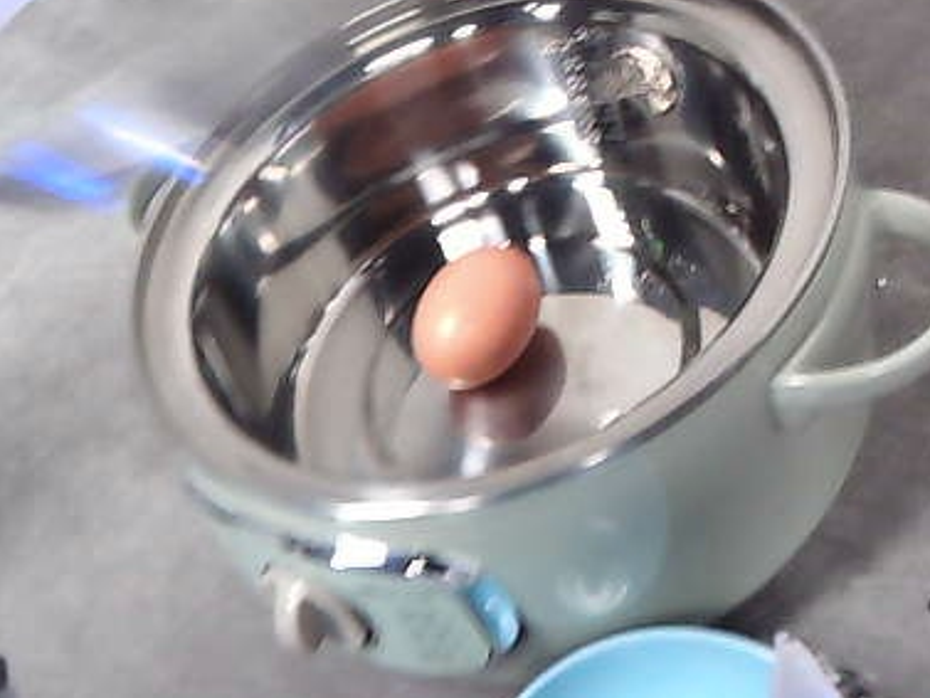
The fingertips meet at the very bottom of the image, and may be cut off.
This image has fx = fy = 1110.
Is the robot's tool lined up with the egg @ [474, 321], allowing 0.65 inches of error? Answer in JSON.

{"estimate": false}

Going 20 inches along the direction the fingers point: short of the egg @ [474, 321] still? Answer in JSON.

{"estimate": false}

